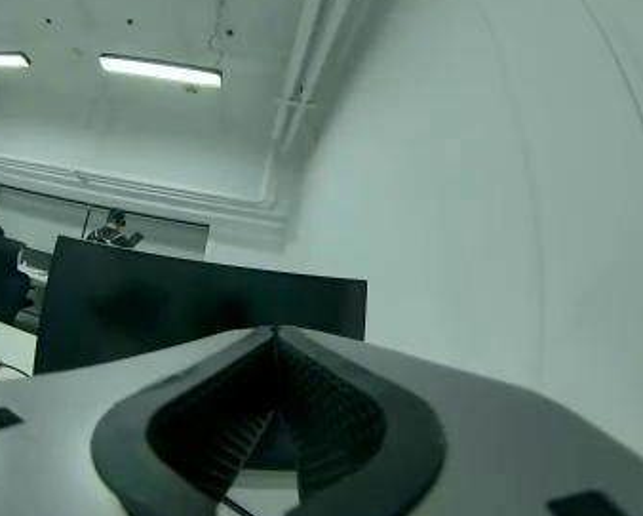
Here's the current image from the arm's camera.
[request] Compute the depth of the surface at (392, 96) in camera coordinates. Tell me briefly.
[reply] The range from the camera to the surface at (392, 96) is 1309 millimetres.
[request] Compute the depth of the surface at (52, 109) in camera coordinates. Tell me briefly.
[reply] The range from the camera to the surface at (52, 109) is 2517 millimetres.
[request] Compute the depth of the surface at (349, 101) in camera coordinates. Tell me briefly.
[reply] The range from the camera to the surface at (349, 101) is 1987 millimetres.
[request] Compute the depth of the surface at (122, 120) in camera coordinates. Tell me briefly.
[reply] The range from the camera to the surface at (122, 120) is 2810 millimetres.
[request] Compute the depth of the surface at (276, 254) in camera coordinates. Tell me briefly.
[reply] The range from the camera to the surface at (276, 254) is 3567 millimetres.
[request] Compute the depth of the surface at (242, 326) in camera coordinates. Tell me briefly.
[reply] The range from the camera to the surface at (242, 326) is 500 millimetres.
